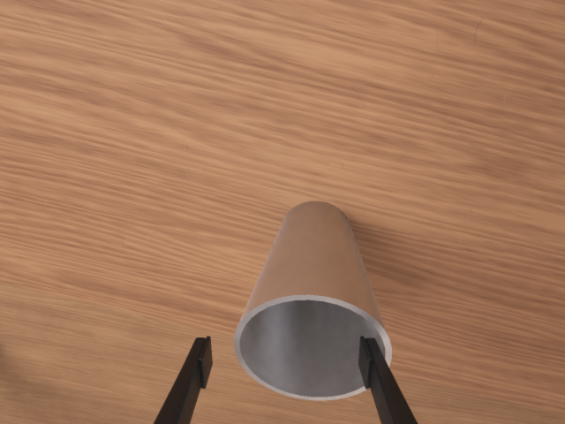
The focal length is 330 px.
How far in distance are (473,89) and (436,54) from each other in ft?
0.101

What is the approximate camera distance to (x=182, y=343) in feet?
1.098

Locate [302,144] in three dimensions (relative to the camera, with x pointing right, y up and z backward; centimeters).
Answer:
(1.3, 4.5, -21.8)

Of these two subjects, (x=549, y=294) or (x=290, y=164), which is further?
(x=549, y=294)

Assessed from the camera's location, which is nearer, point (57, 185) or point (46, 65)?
point (46, 65)

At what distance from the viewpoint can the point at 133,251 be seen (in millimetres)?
281

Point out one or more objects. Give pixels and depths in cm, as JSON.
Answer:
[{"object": "cup", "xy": [311, 330], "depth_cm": 20.6}]

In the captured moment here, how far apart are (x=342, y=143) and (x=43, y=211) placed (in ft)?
0.808

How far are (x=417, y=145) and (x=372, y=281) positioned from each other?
0.115 meters

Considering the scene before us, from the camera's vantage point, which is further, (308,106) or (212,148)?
(212,148)

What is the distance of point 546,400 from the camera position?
316 millimetres

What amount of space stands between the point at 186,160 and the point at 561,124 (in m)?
0.237

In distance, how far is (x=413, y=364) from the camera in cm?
31.1

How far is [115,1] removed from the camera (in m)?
0.189

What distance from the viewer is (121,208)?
10.23 inches

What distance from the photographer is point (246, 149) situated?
22.4 cm

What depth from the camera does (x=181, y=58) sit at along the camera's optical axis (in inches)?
7.89

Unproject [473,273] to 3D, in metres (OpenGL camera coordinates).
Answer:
(0.147, -0.047, -0.254)
